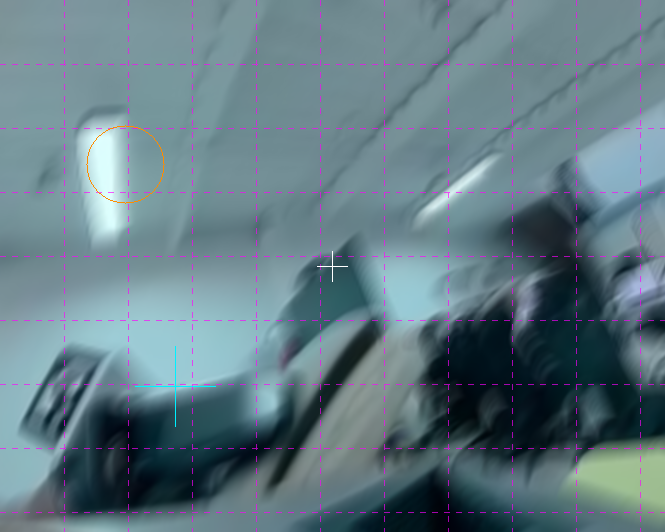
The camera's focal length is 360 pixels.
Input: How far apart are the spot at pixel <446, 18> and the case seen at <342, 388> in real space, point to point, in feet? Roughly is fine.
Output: 8
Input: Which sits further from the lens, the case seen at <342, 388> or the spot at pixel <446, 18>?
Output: spot at pixel <446, 18>
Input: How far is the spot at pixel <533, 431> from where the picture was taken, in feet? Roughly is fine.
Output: 7
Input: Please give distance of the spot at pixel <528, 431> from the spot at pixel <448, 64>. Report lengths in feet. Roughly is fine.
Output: 9
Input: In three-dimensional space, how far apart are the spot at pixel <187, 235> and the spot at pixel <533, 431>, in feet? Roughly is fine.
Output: 11
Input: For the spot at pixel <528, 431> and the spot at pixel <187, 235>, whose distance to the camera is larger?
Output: spot at pixel <187, 235>
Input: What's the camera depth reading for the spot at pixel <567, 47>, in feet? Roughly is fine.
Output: 8
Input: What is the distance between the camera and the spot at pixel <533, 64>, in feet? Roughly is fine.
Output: 8
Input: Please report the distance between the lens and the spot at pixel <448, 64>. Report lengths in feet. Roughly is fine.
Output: 8
